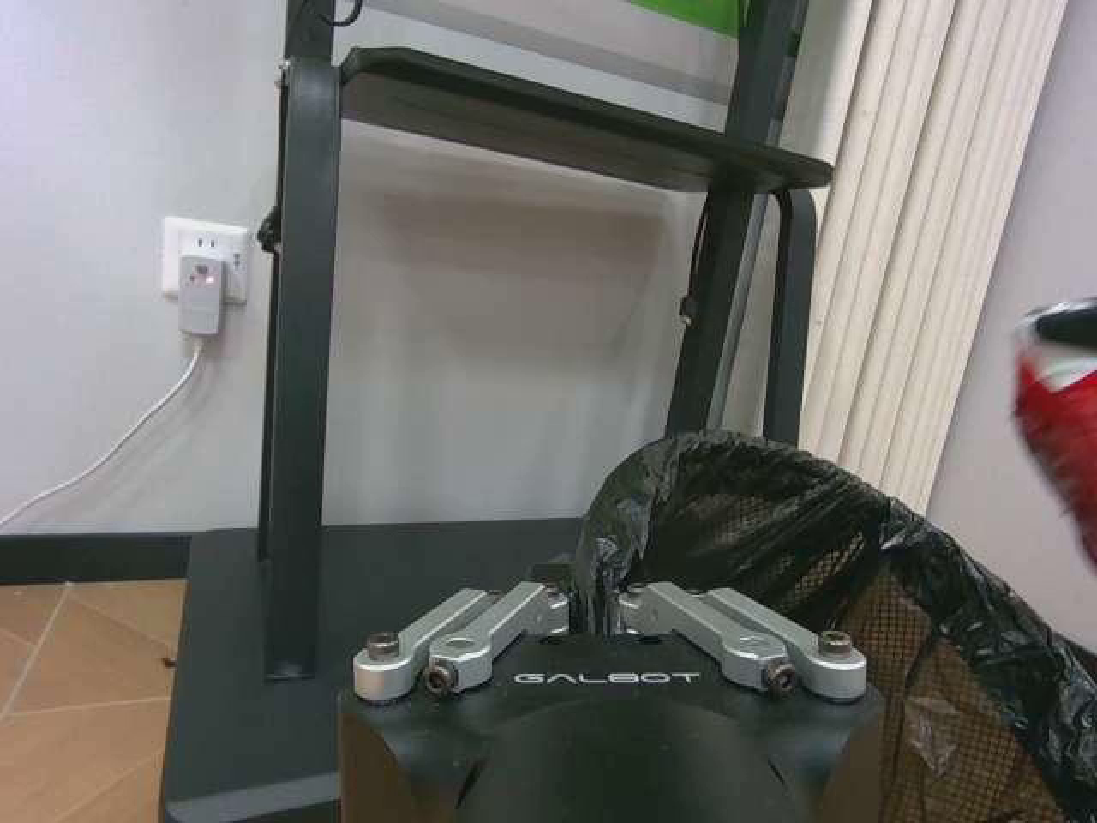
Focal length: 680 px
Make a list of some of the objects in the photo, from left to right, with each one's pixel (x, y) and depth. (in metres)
1. white plug adapter: [201, 280]; 0.731 m
2. white wall outlet: [230, 244]; 0.755 m
3. black metal stand: [275, 616]; 0.552 m
4. beige vertical blind: [941, 110]; 0.892 m

